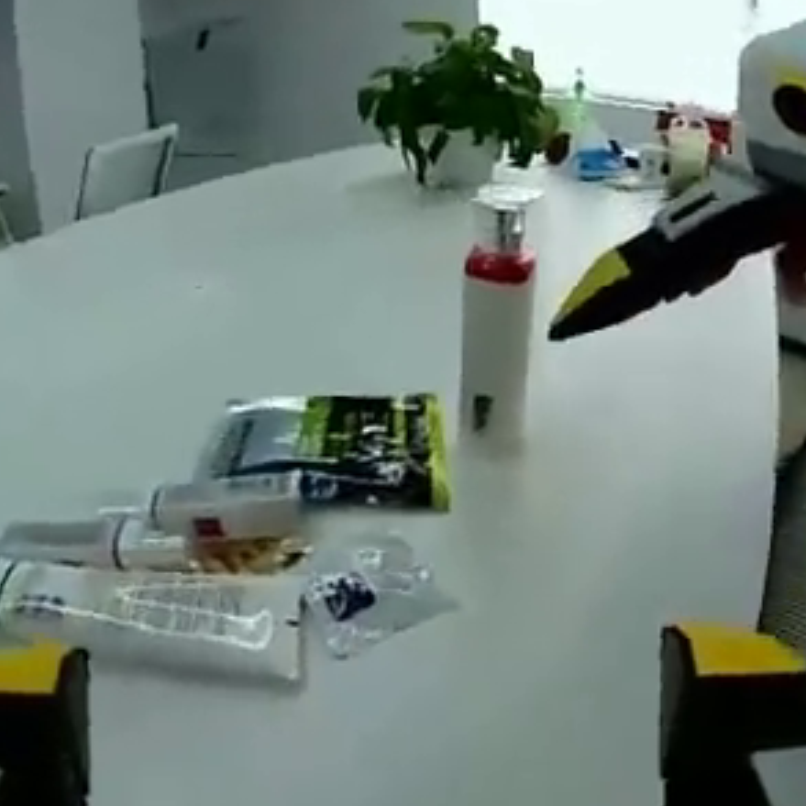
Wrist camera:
How wide does the bottle at pixel (502, 262) measure? Tell me briefly.
Answer: roughly 0.042 m
The potted plant at pixel (463, 105) — depth? Answer in a sentence.
Answer: It's about 0.945 m away.
From where this photo was taken, how far away is the bottle at pixel (502, 262)? Tell me briefly.
Answer: About 0.318 m from the camera.
